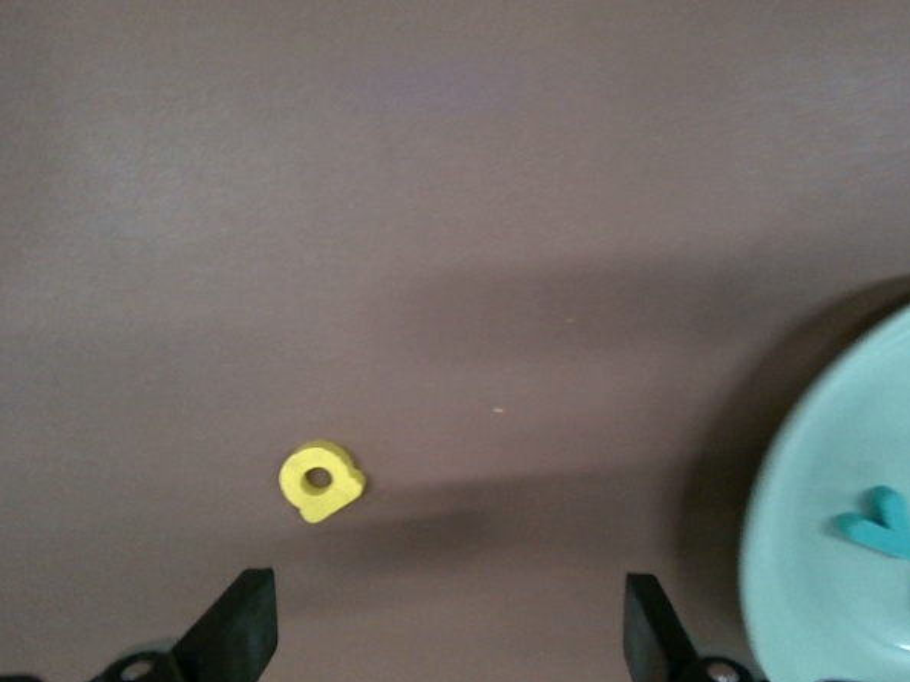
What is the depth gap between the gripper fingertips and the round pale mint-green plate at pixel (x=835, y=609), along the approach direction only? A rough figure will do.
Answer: 55 millimetres forward.
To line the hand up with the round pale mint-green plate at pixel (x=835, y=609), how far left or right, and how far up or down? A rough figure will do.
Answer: Adjust 142 millimetres to the right and 38 millimetres down.
